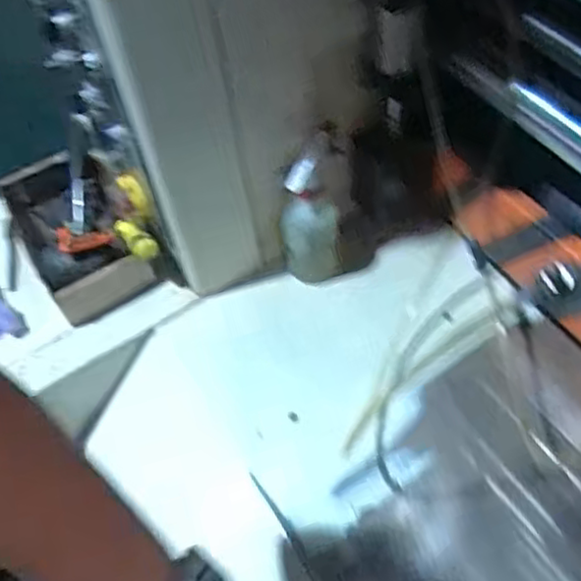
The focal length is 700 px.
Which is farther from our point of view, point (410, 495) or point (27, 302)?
point (27, 302)

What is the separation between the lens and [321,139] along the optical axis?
0.83 meters

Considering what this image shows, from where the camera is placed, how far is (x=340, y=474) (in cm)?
80.5

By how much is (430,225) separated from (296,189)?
0.916 feet

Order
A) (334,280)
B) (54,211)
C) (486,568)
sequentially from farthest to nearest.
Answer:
(54,211) → (334,280) → (486,568)

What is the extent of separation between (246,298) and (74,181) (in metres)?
0.32

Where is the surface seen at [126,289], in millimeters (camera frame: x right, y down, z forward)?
(-210, -3, 913)

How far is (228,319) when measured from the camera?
918 mm

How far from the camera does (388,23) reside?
0.71 meters

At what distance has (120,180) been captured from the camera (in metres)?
0.84

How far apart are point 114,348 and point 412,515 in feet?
1.37

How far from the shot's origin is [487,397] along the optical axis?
2.910 ft

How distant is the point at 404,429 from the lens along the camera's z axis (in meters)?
0.83

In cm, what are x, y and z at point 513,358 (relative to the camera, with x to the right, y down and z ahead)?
(27.2, 8.1, 85.9)

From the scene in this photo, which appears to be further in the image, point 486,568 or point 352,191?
point 352,191

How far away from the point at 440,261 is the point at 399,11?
1.048 feet

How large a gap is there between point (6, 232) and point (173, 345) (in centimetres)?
31.9

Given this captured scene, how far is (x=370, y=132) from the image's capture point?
0.87 metres

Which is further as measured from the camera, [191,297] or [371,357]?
[191,297]

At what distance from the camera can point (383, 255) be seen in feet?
3.13

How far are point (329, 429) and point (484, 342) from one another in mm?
216

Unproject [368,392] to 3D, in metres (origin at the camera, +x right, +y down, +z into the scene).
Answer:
(0.093, 0.119, 0.847)

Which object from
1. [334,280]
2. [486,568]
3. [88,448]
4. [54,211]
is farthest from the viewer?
[54,211]
